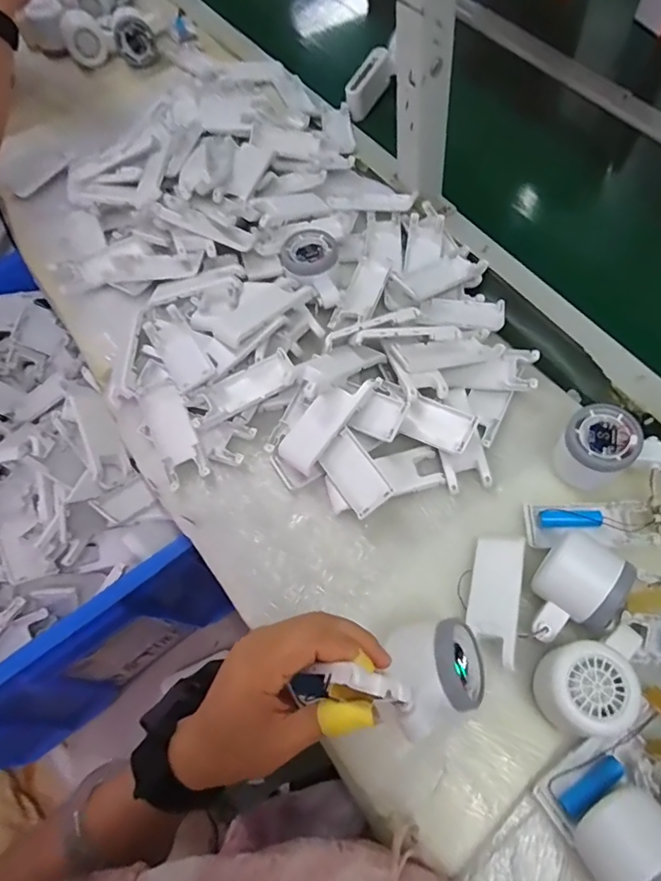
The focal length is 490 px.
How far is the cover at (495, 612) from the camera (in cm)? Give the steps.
Edges: (518, 537), (506, 669)
Actual span ≈ 10.2 cm
Span in the image = √((518 - 506)² + (669 - 537)²) = 133 px
Depth = focal length · actual span / span in the image = 490 · 10.2 / 133 = 37.6 cm
